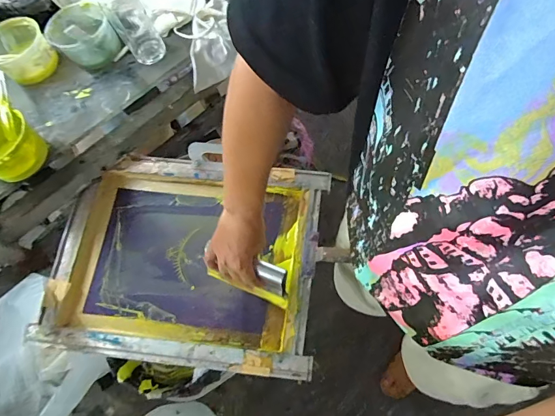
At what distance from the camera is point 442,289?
30.5cm

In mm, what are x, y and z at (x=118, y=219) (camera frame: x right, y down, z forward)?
(-311, 23, 792)

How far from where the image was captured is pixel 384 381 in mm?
1223

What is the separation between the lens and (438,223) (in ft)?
0.891

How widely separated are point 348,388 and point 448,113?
120.4 cm

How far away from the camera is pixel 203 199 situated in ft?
2.566

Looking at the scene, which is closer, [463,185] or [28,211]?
[463,185]

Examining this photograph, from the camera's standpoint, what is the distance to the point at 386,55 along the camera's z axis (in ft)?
0.776

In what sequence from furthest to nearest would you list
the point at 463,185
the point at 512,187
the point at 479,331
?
the point at 479,331 → the point at 463,185 → the point at 512,187

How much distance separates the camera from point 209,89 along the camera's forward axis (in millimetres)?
827

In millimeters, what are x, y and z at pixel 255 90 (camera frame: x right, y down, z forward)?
(-22, -125, 415)

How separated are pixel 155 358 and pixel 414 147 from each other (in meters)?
0.594

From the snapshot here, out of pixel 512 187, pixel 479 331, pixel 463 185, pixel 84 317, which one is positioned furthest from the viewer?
pixel 84 317

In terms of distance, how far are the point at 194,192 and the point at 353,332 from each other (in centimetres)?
81.4

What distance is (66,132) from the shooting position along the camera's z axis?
73.9 cm

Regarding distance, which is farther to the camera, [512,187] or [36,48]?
[36,48]

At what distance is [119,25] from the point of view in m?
0.717

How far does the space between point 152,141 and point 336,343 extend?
0.893 metres

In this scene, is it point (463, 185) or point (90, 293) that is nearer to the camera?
point (463, 185)

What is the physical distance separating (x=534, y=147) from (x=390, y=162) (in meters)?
0.116

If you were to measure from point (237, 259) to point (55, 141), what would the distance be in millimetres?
426

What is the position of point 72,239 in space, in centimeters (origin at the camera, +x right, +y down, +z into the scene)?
(-38.6, 6.0, 77.0)

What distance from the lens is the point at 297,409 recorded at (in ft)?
3.954
